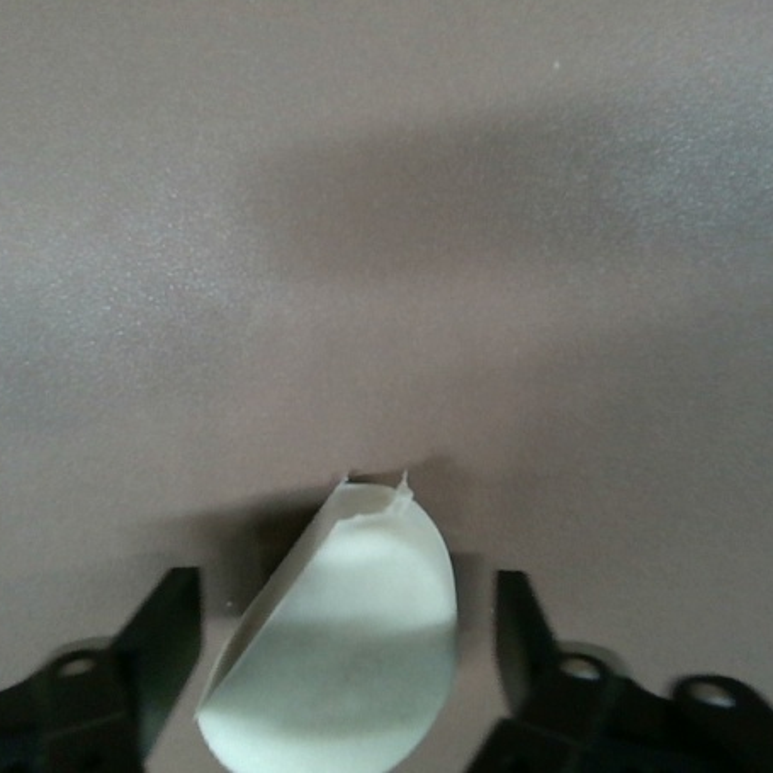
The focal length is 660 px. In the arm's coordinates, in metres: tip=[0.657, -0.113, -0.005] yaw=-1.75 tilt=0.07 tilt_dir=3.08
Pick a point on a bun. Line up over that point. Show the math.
Bun: at (340, 639)
Spot straight below the gripper: (346, 621)
Offset right in the picture: about 0.000 m
Offset up in the picture: about 0.012 m (measured parallel to the ground, though from here the point appears below the landing spot)
Picture right, in the arm's axes = (cos(yaw), sin(yaw)) = (cos(-1.75), sin(-1.75)) = (-0.178, -0.984)
Picture up, in the arm's axes = (-sin(yaw), cos(yaw)) = (0.984, -0.178)
Move = offset right * picture right + offset up * picture up = 0.000 * (-0.178, -0.984) + 0.012 * (0.984, -0.178) = (0.012, -0.002) m
Goal = tip + move = (0.657, -0.113) + (0.012, -0.002) = (0.669, -0.115) m
Distance to move = sqrt(0.012^2 + (-0.002)^2) = 0.012 m
Lined up before the move (within 0.02 m)? 0.012 < 0.02, so yes
